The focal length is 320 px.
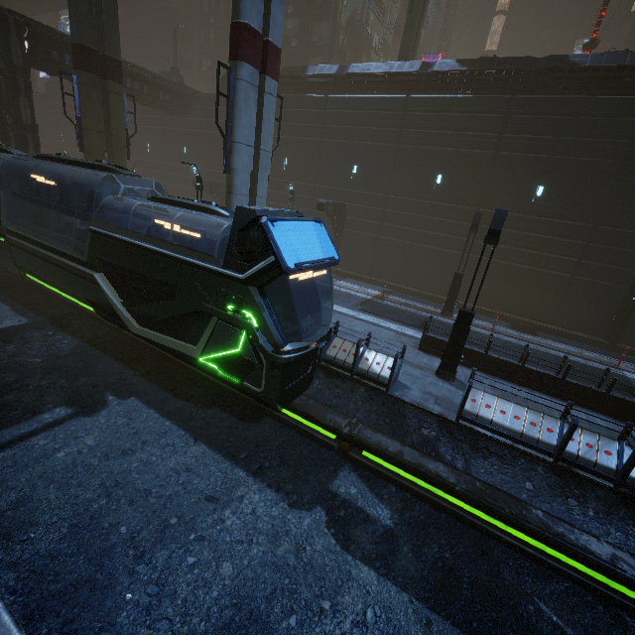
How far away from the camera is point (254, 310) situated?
734 centimetres

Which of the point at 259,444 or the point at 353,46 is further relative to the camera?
the point at 353,46

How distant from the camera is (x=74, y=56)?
1541 centimetres

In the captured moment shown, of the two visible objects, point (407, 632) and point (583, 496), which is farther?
point (583, 496)

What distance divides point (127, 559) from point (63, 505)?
1867 mm

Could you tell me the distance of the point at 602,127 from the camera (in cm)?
1619

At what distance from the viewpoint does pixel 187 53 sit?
44.1 m

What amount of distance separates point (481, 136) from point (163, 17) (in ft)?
154

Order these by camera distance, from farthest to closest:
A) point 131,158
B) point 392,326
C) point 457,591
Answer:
point 131,158, point 392,326, point 457,591

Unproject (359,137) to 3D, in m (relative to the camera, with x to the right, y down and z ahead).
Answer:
(2.96, -12.65, 22.30)

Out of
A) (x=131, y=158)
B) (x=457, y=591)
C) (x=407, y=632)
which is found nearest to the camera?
(x=407, y=632)

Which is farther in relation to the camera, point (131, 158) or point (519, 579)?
point (131, 158)

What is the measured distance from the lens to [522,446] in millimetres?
8133

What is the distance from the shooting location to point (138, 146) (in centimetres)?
3425

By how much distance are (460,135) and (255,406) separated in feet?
65.2

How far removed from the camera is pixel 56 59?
2028 cm

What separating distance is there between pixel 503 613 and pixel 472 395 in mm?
4709

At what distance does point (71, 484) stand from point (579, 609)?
10119 millimetres

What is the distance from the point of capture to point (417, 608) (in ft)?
17.9

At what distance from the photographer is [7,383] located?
9094 mm

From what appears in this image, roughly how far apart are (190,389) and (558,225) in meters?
20.8

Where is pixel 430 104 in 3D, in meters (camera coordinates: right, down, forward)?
(6.99, -13.22, 19.72)

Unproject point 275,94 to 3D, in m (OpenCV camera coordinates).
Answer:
(-1.70, -8.98, 12.80)
